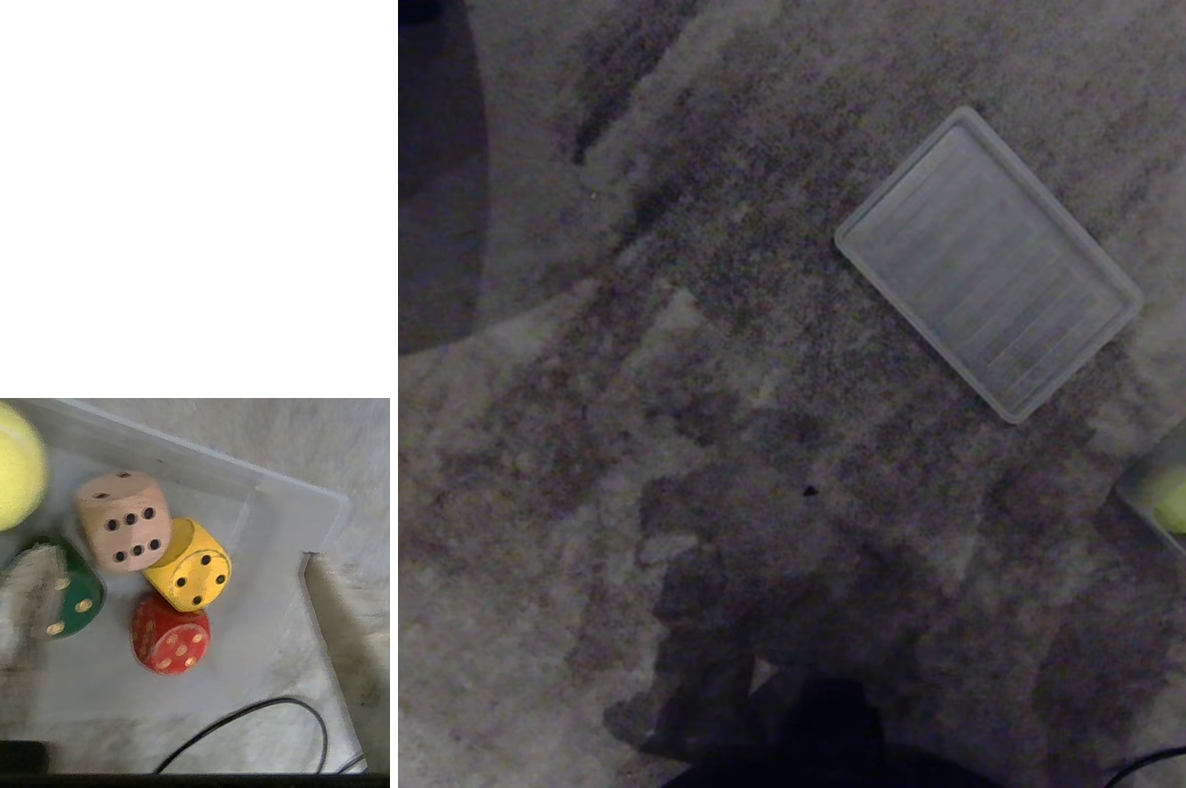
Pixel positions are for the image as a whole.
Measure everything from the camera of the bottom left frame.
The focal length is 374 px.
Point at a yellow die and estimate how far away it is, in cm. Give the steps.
Position in the image: (192, 568)
Opposite edges: (159, 593), (214, 538)
Size in the image = √((214 - 159)² + (593 - 538)²) = 78 px
Physical size ≈ 4.9 cm
Distance = focal length × physical size / size in the image = 374 × 4.9 / 78 = 23.5 cm
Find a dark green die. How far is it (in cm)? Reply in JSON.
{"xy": [77, 598], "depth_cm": 21.2}
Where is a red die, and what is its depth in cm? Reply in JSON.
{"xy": [171, 638], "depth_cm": 25.9}
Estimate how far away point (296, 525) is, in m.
0.266
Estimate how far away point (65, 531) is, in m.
0.247
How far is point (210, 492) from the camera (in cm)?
27.9
